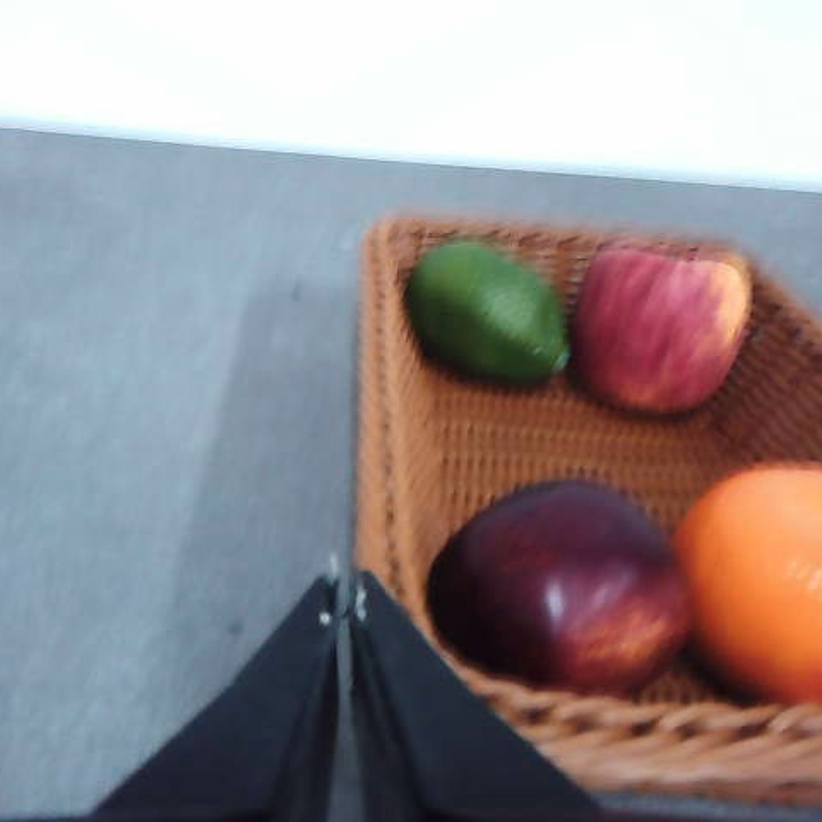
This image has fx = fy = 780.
Given the green fruit @ (487, 312) and the dark red fruit @ (562, 586), the farther one from the lens is the green fruit.
The longest side of the green fruit @ (487, 312) is approximately 3.2 inches.
The green fruit @ (487, 312) is roughly 2.3 inches across.
